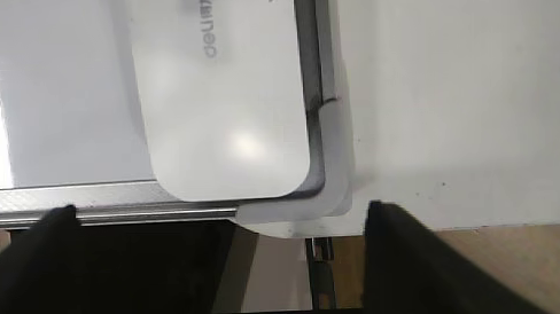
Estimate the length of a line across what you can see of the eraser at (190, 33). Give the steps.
Real size ≈ 6.0 cm
Edges: (130, 39), (296, 24)
Apparent size = √((296 - 130)² + (39 - 24)²) = 167 px
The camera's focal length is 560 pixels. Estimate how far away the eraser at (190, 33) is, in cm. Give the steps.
Depth = focal length · real size / apparent size = 560 · 6.0 / 167 = 20.1 cm
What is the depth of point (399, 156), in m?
0.236
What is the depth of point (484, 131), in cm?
22.8
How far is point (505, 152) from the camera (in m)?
0.229
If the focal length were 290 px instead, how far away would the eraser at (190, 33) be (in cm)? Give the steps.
Depth = focal length · real size / apparent size = 290 · 6.0 / 167 = 10.4 cm
